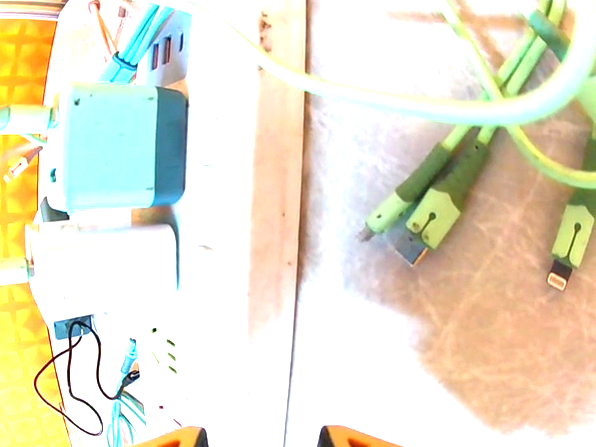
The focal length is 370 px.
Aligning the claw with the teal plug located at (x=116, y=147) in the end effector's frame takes 4.7 cm left and 6.5 cm up.
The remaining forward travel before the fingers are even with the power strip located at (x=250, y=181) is 4.4 cm.
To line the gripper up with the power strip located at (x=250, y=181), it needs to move 0.6 cm left.
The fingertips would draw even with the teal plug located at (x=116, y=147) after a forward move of 4.7 cm.
